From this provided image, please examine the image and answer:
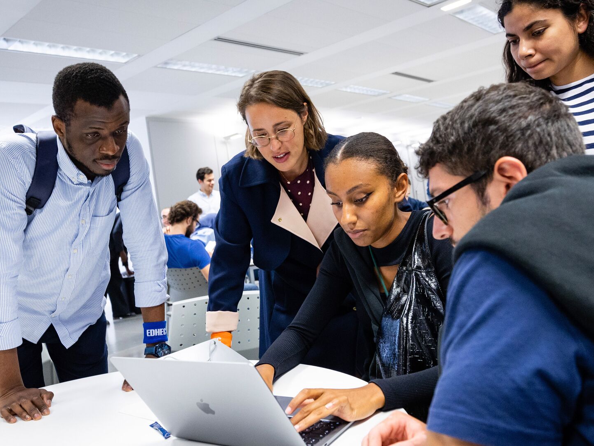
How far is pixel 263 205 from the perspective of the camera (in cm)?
181

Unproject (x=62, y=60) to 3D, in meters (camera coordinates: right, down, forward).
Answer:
(-2.52, -1.75, 5.81)

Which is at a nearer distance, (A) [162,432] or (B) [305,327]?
(A) [162,432]

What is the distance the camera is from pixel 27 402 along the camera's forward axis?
1.32m

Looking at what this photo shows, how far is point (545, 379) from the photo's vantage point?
470mm

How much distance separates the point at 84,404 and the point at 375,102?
949cm

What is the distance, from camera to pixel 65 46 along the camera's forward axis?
559 centimetres

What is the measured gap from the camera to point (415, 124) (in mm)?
13661

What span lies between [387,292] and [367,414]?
44cm

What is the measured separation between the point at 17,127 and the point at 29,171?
0.29 meters

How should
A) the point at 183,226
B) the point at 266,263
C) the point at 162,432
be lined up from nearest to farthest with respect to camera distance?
the point at 162,432 → the point at 266,263 → the point at 183,226

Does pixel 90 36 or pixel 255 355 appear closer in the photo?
pixel 255 355

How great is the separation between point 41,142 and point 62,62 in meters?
4.90

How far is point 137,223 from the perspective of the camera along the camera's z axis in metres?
1.75

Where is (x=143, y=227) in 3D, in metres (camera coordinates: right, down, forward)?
(-0.50, 0.02, 1.76)

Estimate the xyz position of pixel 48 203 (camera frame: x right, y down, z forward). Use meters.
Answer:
(-0.72, -0.06, 1.56)

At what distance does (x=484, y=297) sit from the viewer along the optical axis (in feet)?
1.65

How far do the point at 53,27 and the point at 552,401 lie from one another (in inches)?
212

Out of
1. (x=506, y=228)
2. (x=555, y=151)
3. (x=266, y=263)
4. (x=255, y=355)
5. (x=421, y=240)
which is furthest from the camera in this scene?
(x=255, y=355)

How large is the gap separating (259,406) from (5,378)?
34.2 inches

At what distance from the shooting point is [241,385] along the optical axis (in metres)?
0.85

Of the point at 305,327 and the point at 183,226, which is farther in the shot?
the point at 183,226

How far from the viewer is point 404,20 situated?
5.71m
